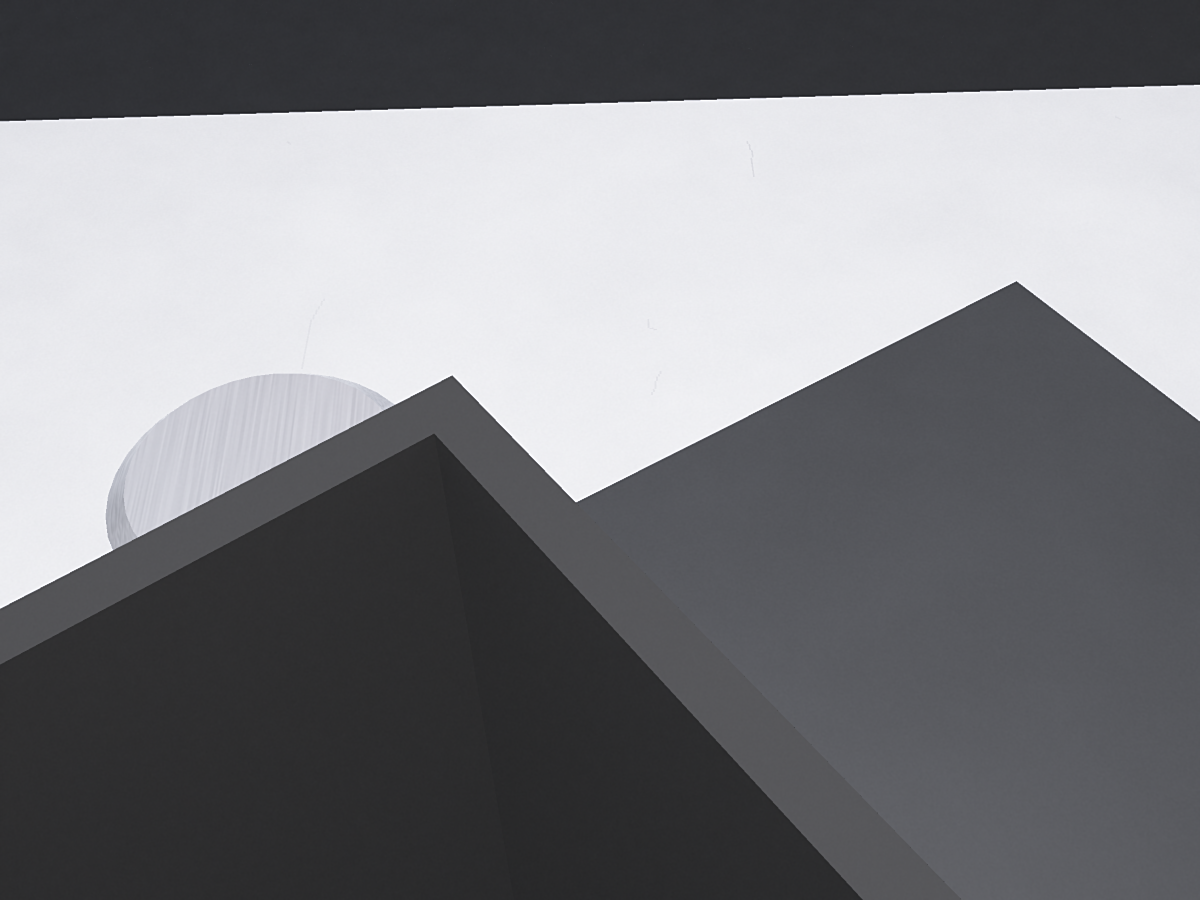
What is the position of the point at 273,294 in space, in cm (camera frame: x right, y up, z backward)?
(-10.8, 5.2, -46.1)

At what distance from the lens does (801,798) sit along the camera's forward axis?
0.146 m

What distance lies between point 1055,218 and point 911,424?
0.158 m

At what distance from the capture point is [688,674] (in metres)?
0.157

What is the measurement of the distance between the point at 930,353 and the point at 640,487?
91 mm

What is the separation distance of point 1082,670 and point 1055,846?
0.044 metres

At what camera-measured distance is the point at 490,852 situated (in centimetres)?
26.8

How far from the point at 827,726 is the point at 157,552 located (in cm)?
17.1

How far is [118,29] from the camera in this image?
7.210 feet

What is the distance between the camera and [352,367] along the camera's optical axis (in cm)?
43.6

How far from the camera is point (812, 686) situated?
306 millimetres

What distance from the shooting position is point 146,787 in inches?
7.50

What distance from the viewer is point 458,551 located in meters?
0.200

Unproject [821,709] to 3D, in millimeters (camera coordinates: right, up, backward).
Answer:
(48, -56, -302)

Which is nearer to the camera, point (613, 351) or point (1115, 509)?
point (1115, 509)

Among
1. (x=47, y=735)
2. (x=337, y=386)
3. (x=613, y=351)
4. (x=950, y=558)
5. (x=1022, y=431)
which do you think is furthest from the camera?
(x=613, y=351)

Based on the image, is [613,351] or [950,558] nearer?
[950,558]

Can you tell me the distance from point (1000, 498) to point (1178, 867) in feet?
0.320

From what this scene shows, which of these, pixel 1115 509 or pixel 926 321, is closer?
pixel 1115 509

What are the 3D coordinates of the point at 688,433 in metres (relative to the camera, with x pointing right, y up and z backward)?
(0.026, 0.005, -0.413)

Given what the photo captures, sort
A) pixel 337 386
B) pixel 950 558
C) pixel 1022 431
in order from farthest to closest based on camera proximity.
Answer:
pixel 1022 431
pixel 950 558
pixel 337 386

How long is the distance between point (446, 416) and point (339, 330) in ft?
0.895

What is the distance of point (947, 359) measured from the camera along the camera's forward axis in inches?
14.69
